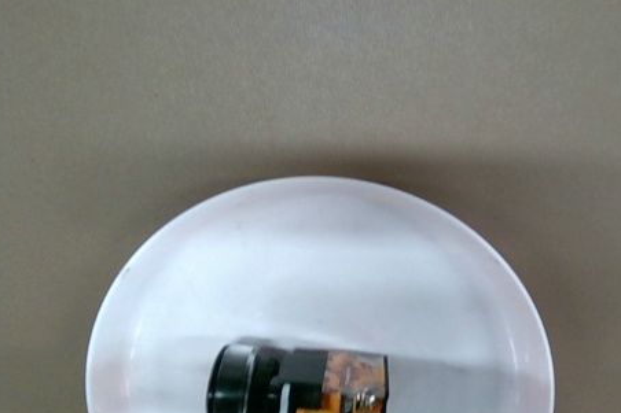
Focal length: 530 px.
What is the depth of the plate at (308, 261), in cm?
20.9
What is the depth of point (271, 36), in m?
0.19
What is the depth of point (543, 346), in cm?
20.8
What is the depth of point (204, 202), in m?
0.19
